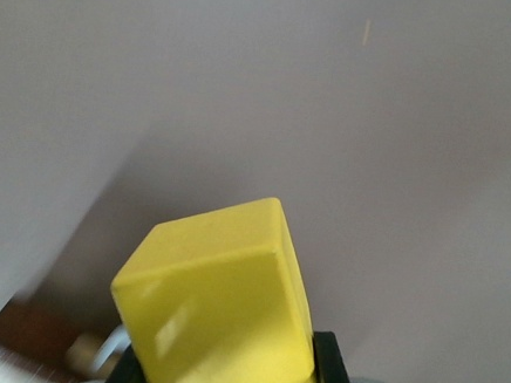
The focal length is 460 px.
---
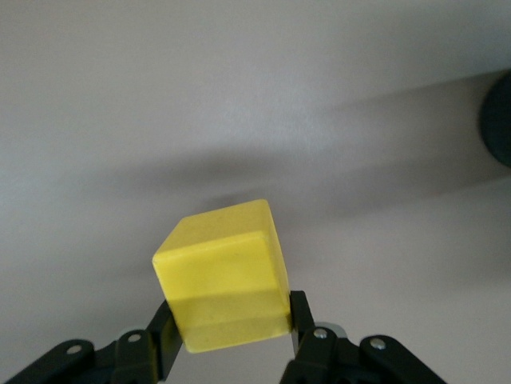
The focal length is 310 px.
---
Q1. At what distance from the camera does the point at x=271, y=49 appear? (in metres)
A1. 0.272 metres

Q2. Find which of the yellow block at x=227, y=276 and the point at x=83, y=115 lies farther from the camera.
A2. the point at x=83, y=115

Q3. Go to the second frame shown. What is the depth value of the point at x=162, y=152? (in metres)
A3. 0.282 metres

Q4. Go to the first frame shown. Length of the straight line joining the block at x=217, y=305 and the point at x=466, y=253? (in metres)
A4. 0.482 metres

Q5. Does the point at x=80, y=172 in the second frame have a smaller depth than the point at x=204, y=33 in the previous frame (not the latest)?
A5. yes

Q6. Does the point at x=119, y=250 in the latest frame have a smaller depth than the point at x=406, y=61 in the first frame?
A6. yes

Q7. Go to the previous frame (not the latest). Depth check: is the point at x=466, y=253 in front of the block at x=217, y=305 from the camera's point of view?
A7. no

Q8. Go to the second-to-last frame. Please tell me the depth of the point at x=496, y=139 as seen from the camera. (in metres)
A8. 0.498 metres

